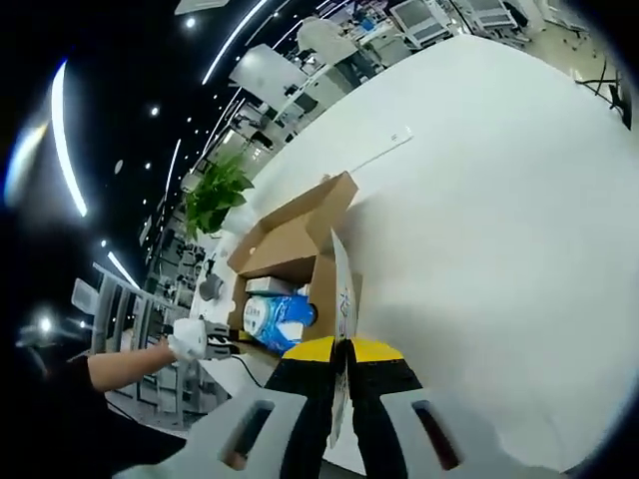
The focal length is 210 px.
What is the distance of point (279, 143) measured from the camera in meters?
4.28

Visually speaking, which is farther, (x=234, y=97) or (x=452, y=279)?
(x=234, y=97)

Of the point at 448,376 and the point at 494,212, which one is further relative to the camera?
the point at 494,212

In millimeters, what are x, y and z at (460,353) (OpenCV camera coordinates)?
(129, 114, 169)

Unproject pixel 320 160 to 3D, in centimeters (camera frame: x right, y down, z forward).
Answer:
(-4.7, -25.9, 61.2)

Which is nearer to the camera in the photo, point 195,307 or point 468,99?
point 468,99

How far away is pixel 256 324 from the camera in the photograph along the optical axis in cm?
35.0

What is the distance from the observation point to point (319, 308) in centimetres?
23.3

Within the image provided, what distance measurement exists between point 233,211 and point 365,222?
583 millimetres

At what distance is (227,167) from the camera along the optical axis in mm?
667

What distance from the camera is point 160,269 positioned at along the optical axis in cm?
443.4

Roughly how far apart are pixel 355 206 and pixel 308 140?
1.928 feet

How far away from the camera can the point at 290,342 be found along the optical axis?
26.7cm

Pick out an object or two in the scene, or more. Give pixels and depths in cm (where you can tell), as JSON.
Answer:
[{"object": "thin white card panel", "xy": [342, 289]}, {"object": "potted plant", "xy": [215, 194], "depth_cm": 65.7}]

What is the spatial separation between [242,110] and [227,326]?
602.1 centimetres

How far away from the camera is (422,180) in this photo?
0.992 ft

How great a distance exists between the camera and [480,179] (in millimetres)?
228

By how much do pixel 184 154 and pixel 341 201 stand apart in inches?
241.05
